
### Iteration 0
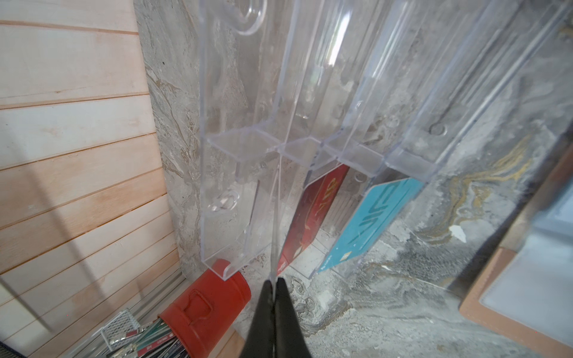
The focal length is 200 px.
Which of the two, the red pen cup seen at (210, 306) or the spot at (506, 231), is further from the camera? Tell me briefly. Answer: That's the red pen cup seen at (210, 306).
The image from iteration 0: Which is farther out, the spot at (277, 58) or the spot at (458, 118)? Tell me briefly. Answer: That would be the spot at (277, 58).

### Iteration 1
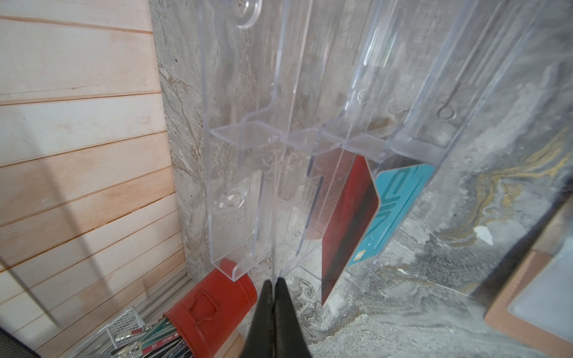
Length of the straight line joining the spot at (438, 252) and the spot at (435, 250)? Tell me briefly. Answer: Looks like 0.2 cm.
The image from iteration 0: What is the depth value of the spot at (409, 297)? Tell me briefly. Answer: I'd say 17.7 cm.

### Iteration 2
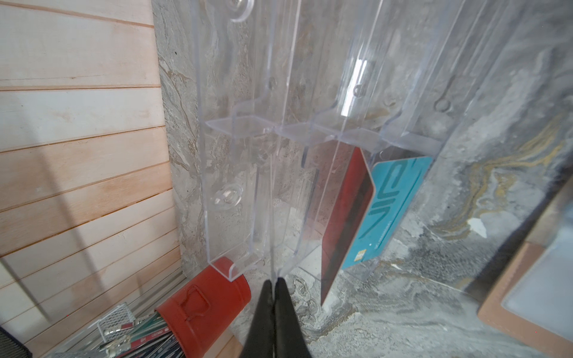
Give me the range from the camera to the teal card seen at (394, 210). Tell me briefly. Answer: It's roughly 13.4 cm from the lens.
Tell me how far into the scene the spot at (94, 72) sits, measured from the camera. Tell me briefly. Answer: That's 26.9 cm.
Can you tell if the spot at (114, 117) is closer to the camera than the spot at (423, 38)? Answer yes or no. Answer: no

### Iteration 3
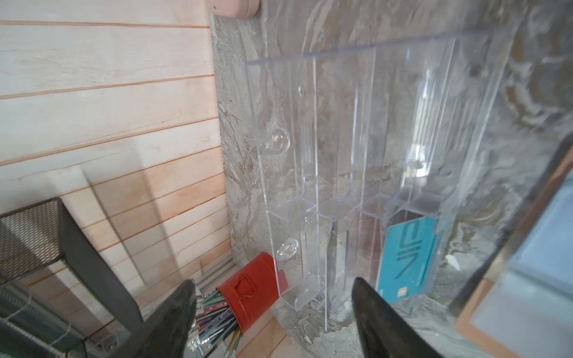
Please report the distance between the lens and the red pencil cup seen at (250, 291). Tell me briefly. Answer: 38.2 cm.
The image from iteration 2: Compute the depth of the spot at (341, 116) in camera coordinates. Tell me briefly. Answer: 15.5 cm.

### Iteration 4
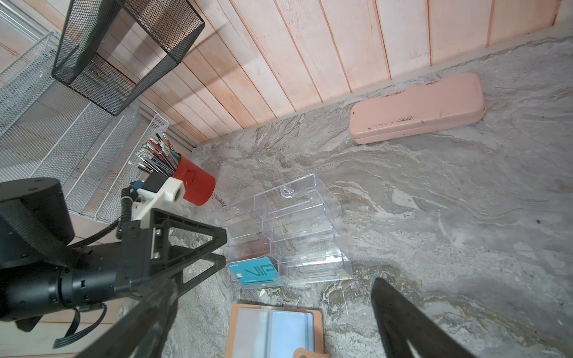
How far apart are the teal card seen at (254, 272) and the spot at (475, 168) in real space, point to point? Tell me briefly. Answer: They're about 33.0 cm apart.
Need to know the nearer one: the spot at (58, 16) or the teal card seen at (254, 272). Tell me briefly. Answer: The closer one is the teal card seen at (254, 272).
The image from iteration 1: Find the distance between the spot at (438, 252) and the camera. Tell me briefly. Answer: The depth is 14.7 cm.
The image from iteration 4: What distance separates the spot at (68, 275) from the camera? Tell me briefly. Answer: 19.2 cm from the camera.

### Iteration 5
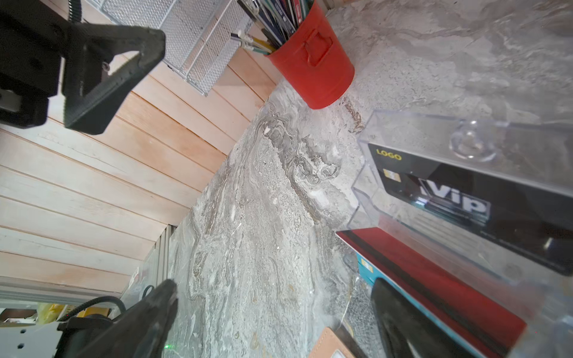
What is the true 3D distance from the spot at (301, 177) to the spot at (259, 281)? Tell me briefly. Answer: The distance is about 14.9 cm.
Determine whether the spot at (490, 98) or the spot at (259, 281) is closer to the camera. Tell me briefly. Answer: The spot at (490, 98) is closer.
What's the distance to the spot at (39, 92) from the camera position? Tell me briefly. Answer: It's 11.5 cm away.
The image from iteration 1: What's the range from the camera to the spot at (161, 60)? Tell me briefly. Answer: Approximately 27.1 cm.
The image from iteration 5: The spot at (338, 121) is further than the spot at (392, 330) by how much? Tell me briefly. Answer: 21.4 cm more distance.
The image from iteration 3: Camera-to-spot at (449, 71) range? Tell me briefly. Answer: Approximately 12.6 cm.
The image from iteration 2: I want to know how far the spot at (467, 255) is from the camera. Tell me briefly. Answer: I'd estimate 13.3 cm.
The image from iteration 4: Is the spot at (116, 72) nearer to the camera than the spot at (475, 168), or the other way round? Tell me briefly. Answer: The spot at (475, 168).
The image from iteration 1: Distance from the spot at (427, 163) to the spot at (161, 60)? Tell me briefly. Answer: Looks like 32.0 cm.
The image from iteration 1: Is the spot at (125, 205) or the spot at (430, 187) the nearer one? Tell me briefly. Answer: Closer: the spot at (430, 187)
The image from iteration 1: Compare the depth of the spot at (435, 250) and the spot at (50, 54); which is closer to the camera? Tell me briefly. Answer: The spot at (435, 250) is closest.
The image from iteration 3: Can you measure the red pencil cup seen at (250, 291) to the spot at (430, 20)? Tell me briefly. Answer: About 41.6 cm apart.
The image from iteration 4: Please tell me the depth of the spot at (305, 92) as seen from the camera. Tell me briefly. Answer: I'd say 49.4 cm.
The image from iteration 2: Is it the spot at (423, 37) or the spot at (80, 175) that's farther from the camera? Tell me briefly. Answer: That's the spot at (80, 175).
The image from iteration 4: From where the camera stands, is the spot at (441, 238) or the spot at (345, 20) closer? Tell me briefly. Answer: The spot at (441, 238) is closest.
